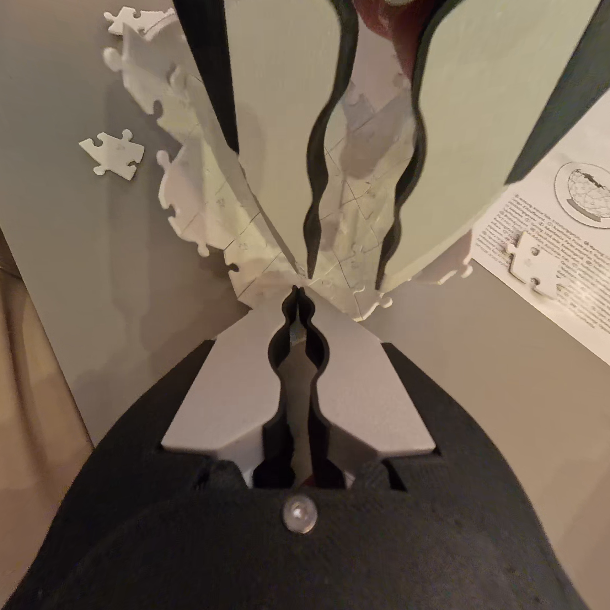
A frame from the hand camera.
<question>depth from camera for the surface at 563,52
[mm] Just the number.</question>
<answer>58</answer>
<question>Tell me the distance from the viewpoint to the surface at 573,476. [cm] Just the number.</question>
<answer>14.4</answer>
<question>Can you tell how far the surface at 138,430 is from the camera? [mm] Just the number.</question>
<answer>64</answer>
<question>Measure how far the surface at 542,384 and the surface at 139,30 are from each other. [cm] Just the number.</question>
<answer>34.3</answer>
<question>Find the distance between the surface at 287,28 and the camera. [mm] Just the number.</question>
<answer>65</answer>
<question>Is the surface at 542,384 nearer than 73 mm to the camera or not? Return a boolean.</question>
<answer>False</answer>
